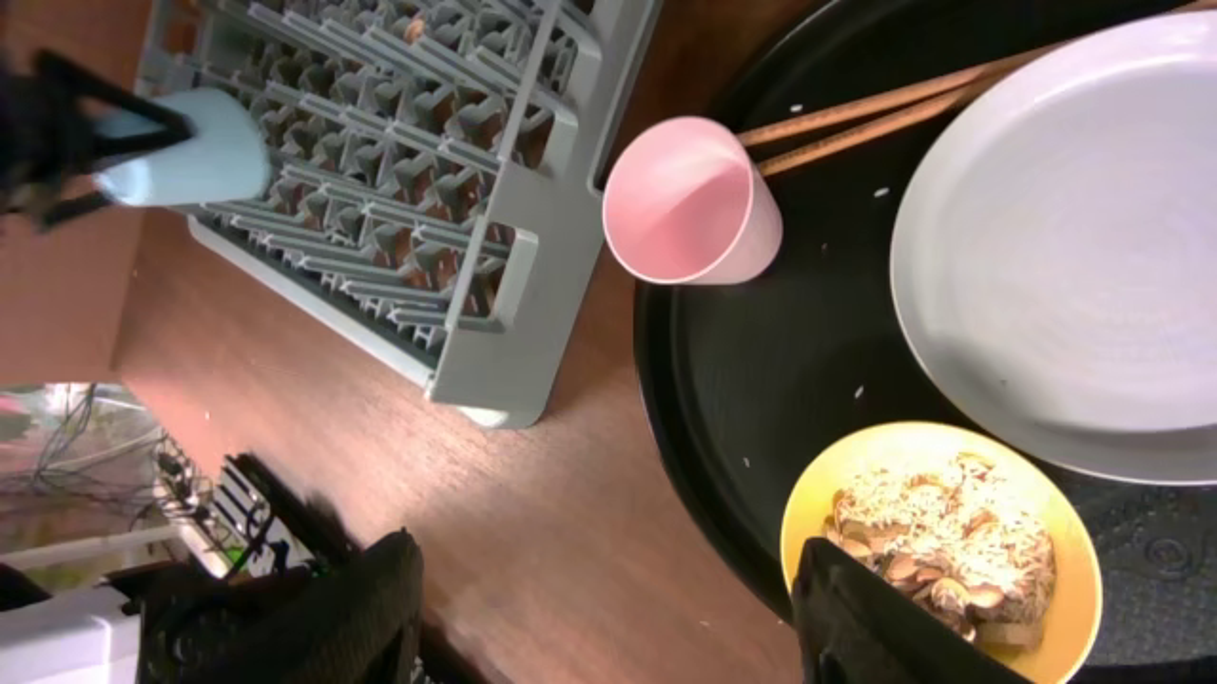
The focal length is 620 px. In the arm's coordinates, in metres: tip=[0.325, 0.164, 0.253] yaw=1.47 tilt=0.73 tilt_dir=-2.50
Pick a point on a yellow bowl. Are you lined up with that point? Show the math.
Yellow bowl: pixel (898, 439)
Spot straight below the gripper: (855, 450)
Error right in the picture ≈ 0.019 m
Error up in the picture ≈ 0.005 m
Picture right, in the arm's axes = (cos(yaw), sin(yaw)) = (cos(1.47), sin(1.47)) = (0.101, 0.995)
Picture up, in the arm's axes = (-sin(yaw), cos(yaw)) = (-0.995, 0.101)
Move = error right · picture right + error up · picture up = 0.019 · (0.101, 0.995) + 0.005 · (-0.995, 0.101) = (-0.003, 0.019) m
Target = tip + move = (0.325, 0.164) + (-0.003, 0.019) = (0.322, 0.183) m
Length of the move = √((-0.003)² + 0.019²) = 0.019 m
Lined up (within 0.02 m)? 0.019 < 0.02, so yes
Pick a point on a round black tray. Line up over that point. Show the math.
Round black tray: pixel (780, 369)
Spot straight below the gripper: (855, 450)
Error right in the picture ≈ -0.043 m
Error up in the picture ≈ 0.040 m
Picture right, in the arm's axes = (cos(yaw), sin(yaw)) = (cos(1.47), sin(1.47)) = (0.101, 0.995)
Picture up, in the arm's axes = (-sin(yaw), cos(yaw)) = (-0.995, 0.101)
Move = error right · picture right + error up · picture up = -0.043 · (0.101, 0.995) + 0.040 · (-0.995, 0.101) = (-0.044, -0.039) m
Target = tip + move = (0.325, 0.164) + (-0.044, -0.039) = (0.281, 0.125) m
Length of the move = √((-0.044)² + (-0.039)²) = 0.059 m
Already lined up (within 0.02 m)? 0.059 ≥ 0.02, so no
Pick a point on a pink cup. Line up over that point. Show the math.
Pink cup: pixel (691, 208)
Spot straight below the gripper: (855, 450)
Error right in the picture ≈ -0.076 m
Error up in the picture ≈ 0.124 m
Picture right, in the arm's axes = (cos(yaw), sin(yaw)) = (cos(1.47), sin(1.47)) = (0.101, 0.995)
Picture up, in the arm's axes = (-sin(yaw), cos(yaw)) = (-0.995, 0.101)
Move = error right · picture right + error up · picture up = -0.076 · (0.101, 0.995) + 0.124 · (-0.995, 0.101) = (-0.131, -0.063) m
Target = tip + move = (0.325, 0.164) + (-0.131, -0.063) = (0.194, 0.101) m
Length of the move = √((-0.131)² + (-0.063)²) = 0.145 m
Already lined up (within 0.02 m)? 0.145 ≥ 0.02, so no
